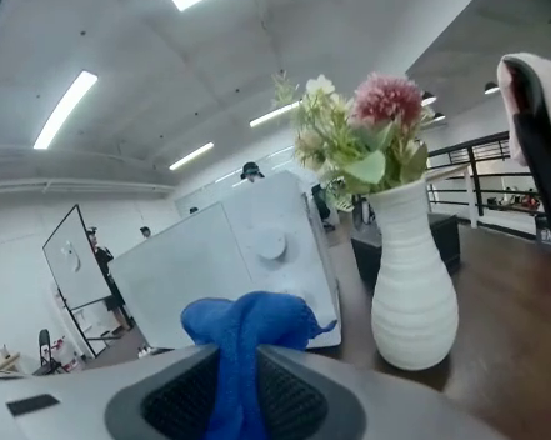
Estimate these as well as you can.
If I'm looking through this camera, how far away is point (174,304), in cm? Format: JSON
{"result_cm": 29.3}
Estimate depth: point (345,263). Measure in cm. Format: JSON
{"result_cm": 55.2}
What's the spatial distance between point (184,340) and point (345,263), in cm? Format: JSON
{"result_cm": 48.0}
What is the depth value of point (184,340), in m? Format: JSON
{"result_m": 0.306}
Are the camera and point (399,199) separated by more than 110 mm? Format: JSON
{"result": true}
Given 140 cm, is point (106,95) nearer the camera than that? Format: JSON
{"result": false}
